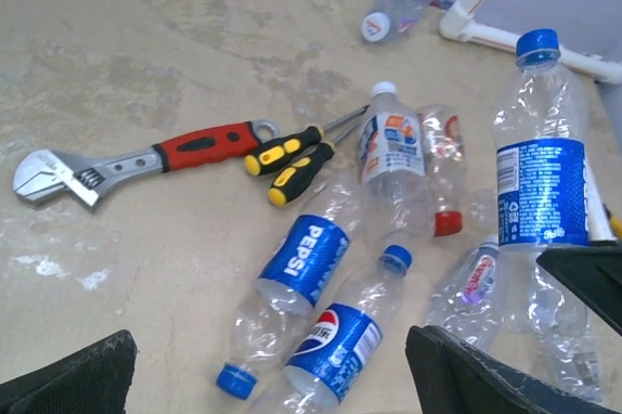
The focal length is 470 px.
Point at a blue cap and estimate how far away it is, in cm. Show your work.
Location: (235, 382)
Endpoints: (219, 373), (252, 390)
Size in the image = √((252 − 219)² + (390 − 373)²) = 37 px
Real size ≈ 3.0 cm
Depth = focal length × real size ÷ size in the image = 470 × 3.0 ÷ 37 = 38.1 cm
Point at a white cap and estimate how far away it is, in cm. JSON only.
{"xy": [376, 22], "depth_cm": 58.6}
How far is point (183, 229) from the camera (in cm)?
43.7
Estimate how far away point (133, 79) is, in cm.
47.0
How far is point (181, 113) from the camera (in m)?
0.478
